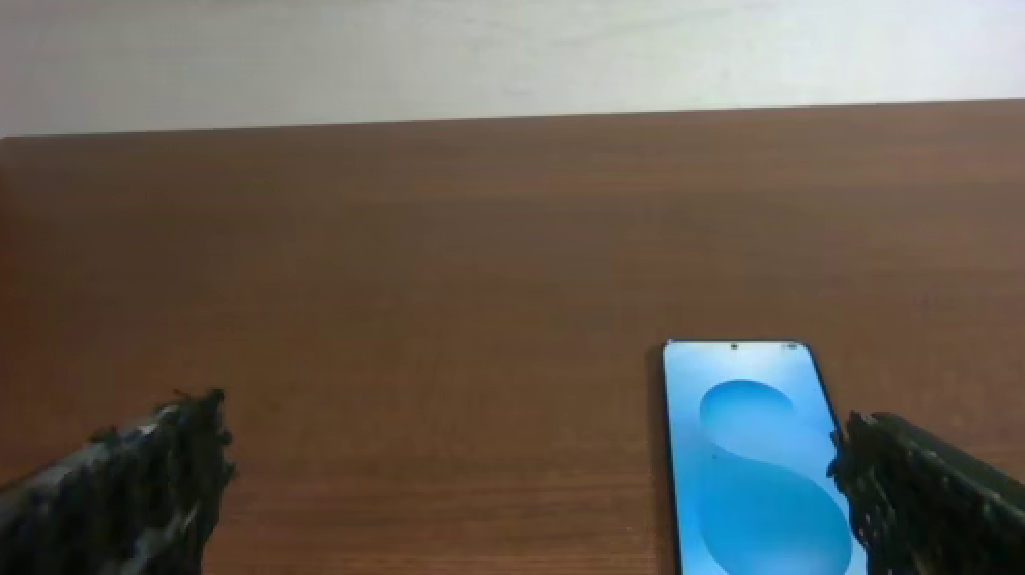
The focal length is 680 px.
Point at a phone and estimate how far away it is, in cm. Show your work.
Position in the image: (758, 501)
Edge pixels: (672, 465), (835, 452)
Size in pixels = sqrt((835 - 672)^2 + (465 - 452)^2) = 164 px
Real size: about 7.0 cm
Distance from the camera = focal length * real size / size in pixels = 680 * 7.0 / 164 = 29.0 cm
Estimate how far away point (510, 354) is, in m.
0.356
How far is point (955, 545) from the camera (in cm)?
7.4
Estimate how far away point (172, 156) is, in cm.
59.6
